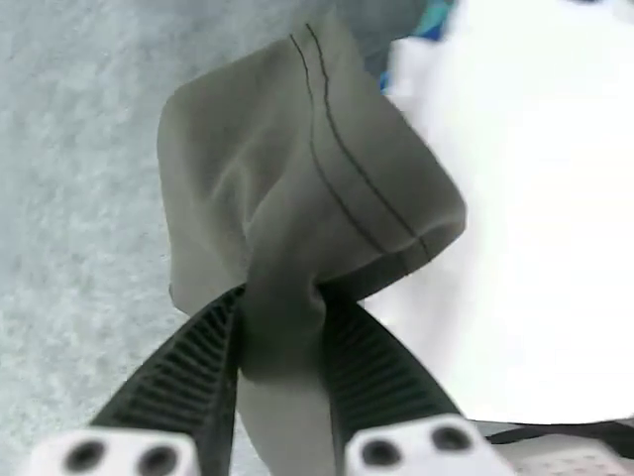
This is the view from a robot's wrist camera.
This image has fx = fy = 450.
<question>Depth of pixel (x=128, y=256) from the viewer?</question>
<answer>285 millimetres, roughly.</answer>
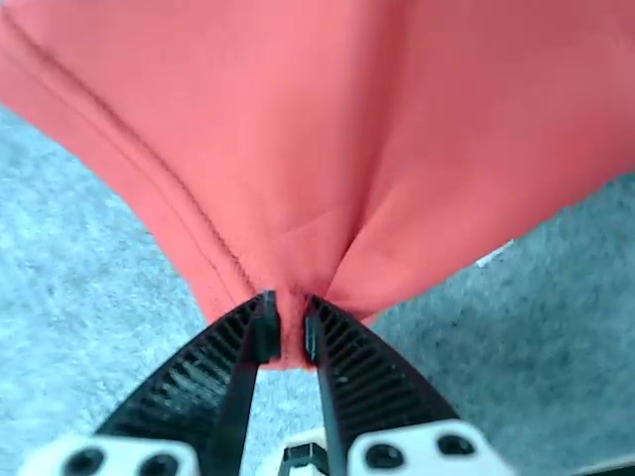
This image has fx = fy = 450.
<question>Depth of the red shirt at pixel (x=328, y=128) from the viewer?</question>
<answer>128 millimetres, roughly.</answer>
